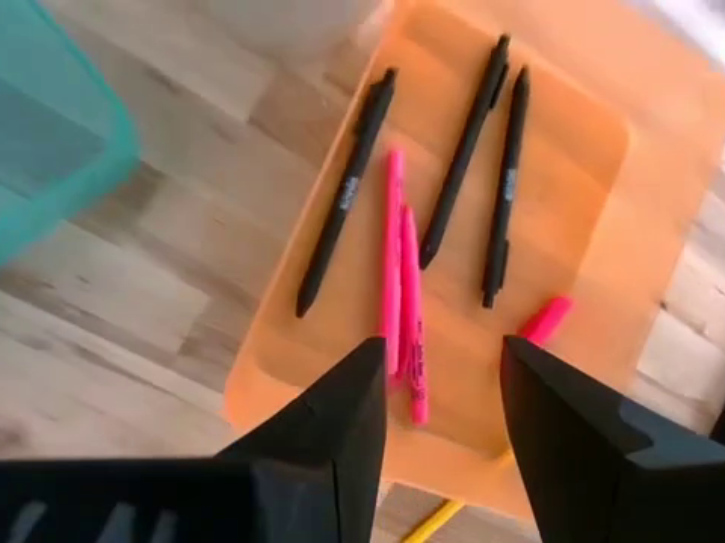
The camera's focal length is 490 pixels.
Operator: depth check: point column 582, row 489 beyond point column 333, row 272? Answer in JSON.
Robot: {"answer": false}
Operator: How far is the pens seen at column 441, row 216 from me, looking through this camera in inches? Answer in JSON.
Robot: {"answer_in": 11.2}
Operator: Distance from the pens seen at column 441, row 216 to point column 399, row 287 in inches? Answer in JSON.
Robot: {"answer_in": 1.9}
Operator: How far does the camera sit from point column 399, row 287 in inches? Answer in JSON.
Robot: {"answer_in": 11.1}
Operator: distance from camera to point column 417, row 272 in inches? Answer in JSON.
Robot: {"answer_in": 11.2}
